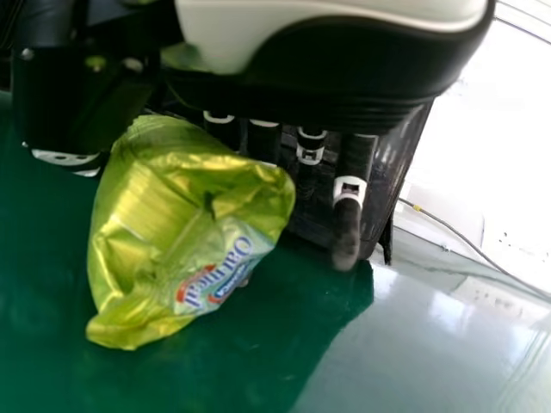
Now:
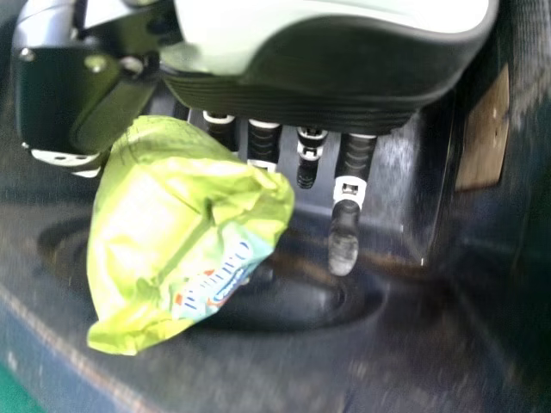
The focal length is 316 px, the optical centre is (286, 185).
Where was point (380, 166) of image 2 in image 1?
hidden
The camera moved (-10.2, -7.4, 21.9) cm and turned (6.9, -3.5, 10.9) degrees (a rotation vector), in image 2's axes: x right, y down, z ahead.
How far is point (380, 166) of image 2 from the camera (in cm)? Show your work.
Match in image 1: hidden, so can't triangulate
Depth ≈ 31.2 cm
